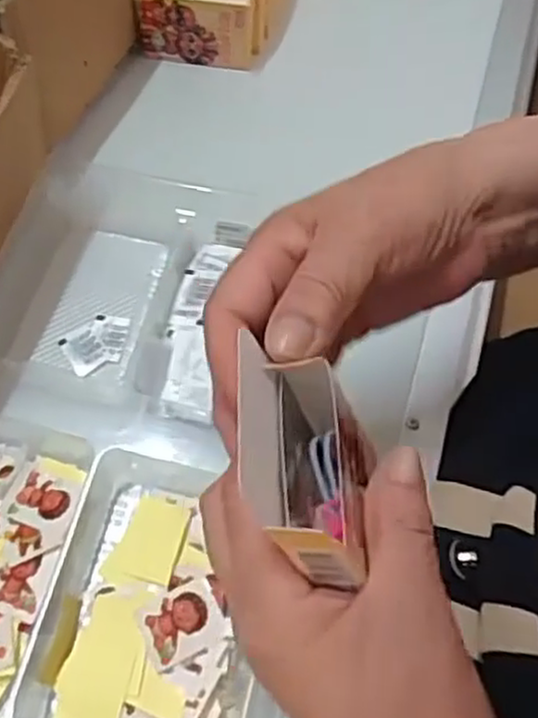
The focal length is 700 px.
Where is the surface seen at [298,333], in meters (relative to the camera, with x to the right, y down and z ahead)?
(0.009, -0.010, 0.251)

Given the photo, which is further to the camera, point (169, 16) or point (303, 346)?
point (169, 16)

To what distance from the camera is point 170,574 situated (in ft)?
1.26

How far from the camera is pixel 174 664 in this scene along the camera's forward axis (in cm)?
36.1

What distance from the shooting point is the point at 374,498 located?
262 millimetres

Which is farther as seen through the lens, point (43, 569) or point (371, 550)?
point (43, 569)

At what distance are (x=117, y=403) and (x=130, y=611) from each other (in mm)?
111

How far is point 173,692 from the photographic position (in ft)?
1.17

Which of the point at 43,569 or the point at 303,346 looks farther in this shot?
the point at 43,569

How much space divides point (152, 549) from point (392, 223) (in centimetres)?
22.7

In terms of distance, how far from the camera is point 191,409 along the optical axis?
1.388ft

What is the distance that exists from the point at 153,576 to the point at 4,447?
4.41 inches

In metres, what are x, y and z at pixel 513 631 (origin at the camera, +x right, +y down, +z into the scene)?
(0.096, 0.107, 0.326)

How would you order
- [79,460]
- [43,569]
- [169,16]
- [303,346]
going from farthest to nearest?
[169,16]
[79,460]
[43,569]
[303,346]

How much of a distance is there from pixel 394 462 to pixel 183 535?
166mm

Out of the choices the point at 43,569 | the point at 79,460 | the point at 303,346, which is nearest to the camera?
the point at 303,346

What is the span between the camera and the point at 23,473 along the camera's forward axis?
396 mm

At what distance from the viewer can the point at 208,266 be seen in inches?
18.28

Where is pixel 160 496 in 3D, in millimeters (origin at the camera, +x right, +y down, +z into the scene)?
(-62, 74, 406)

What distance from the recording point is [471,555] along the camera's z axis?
35.2cm

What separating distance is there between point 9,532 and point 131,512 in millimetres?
66

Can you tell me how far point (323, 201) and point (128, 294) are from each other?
224 mm

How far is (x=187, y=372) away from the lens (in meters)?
0.43
